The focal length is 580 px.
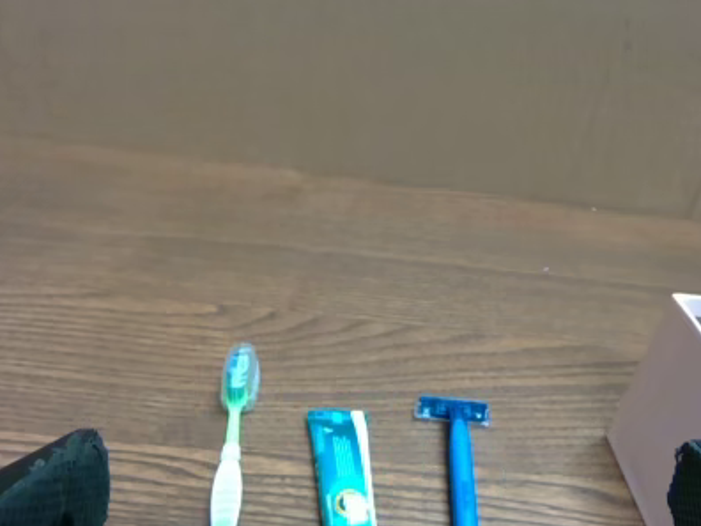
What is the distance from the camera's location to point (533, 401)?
0.349m

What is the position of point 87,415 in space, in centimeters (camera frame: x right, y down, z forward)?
(-13.7, 7.9, 31.1)

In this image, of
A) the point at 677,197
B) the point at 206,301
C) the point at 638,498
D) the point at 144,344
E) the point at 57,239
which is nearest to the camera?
the point at 638,498

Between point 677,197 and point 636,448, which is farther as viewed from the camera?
point 677,197

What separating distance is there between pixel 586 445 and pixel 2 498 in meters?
0.315

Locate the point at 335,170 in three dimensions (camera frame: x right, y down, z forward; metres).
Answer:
(-0.015, -0.098, 0.612)

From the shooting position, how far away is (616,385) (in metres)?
0.369

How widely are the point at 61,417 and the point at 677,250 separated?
21.24 inches

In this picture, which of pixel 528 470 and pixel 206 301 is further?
pixel 206 301

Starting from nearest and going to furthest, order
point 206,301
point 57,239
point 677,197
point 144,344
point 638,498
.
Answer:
1. point 638,498
2. point 144,344
3. point 206,301
4. point 57,239
5. point 677,197

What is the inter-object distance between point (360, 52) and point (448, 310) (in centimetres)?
27.3

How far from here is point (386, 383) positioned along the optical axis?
0.352 metres

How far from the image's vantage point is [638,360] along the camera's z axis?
1.289 feet

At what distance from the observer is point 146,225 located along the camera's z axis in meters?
0.486

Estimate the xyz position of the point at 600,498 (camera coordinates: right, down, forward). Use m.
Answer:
(0.131, 0.123, 0.292)

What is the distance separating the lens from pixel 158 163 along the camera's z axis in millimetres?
592

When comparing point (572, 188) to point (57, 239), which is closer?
point (57, 239)

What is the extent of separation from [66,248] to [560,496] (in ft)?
1.236

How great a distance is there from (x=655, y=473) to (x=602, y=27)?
41.6 centimetres

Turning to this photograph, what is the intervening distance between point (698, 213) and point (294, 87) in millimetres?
462

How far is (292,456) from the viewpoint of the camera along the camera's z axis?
0.300m

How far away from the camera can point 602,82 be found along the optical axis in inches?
21.46

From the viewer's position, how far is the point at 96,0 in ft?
1.752
